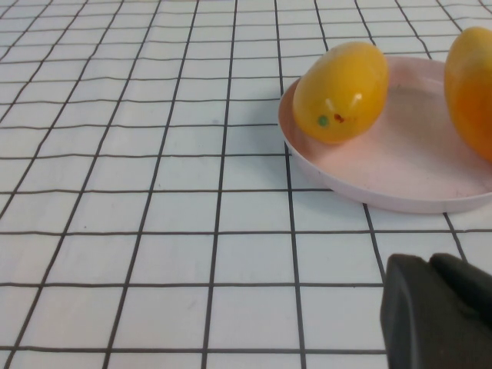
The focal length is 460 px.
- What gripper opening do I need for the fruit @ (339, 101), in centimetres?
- It measures about 5.8cm.
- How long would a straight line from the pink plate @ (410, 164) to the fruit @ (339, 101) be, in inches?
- Roughly 2.9in in a straight line.
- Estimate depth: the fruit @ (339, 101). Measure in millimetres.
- Roughly 298mm.
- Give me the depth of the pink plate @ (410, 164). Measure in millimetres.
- That's 328mm.
